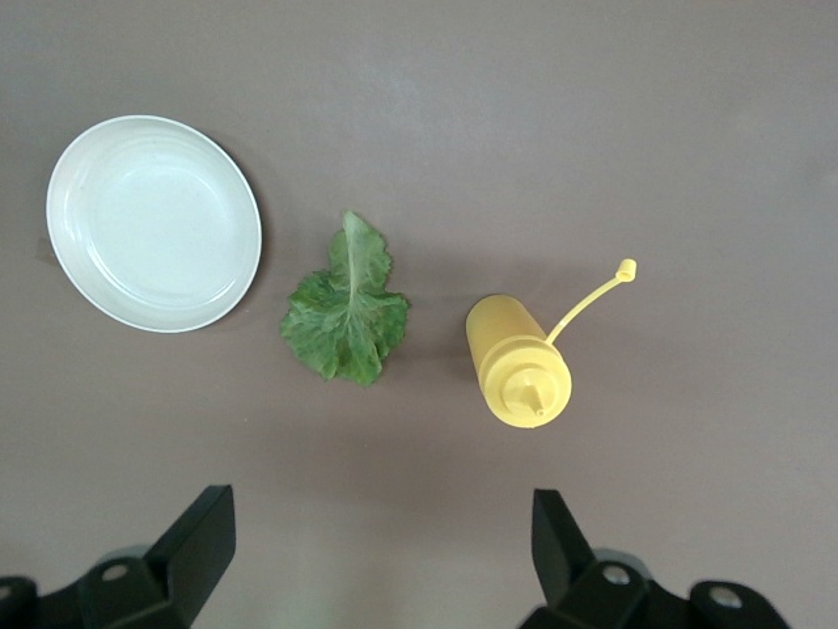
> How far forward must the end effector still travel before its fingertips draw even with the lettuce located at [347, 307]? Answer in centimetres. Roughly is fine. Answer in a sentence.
Counting only the direction the gripper points, the lettuce located at [347, 307] is ahead of the jaw tips by 33 centimetres.
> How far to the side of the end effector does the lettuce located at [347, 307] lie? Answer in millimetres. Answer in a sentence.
Taken left-right from the claw, the lettuce located at [347, 307] is located 58 millimetres to the left.
